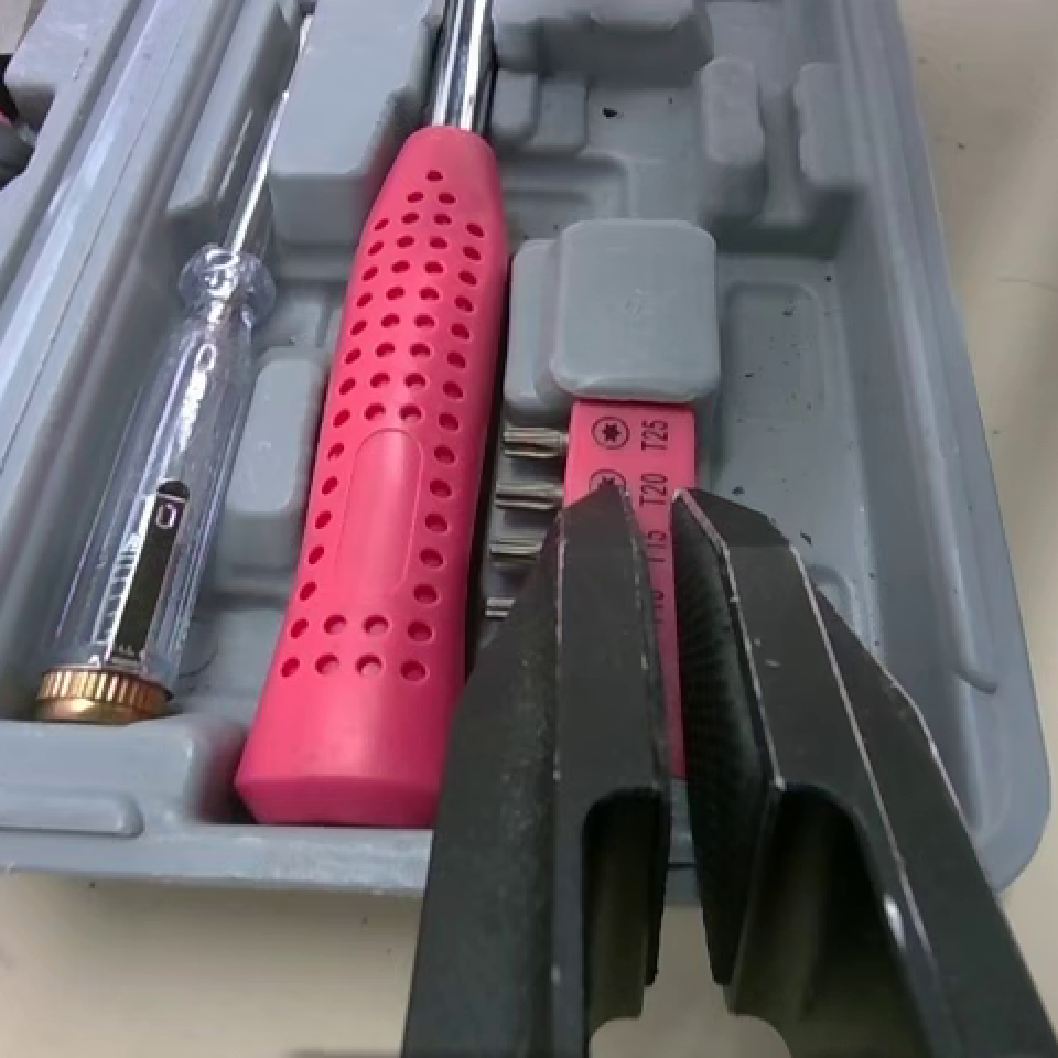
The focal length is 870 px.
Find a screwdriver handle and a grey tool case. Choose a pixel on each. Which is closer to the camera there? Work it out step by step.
Screwdriver handle: pixel (349, 737), depth ≈ 8.4 cm
Grey tool case: pixel (754, 192), depth ≈ 12.8 cm
Depths: 8.4 < 12.8
Answer: screwdriver handle
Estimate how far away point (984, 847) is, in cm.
7.9
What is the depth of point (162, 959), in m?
0.09
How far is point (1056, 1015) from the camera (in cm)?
8.7
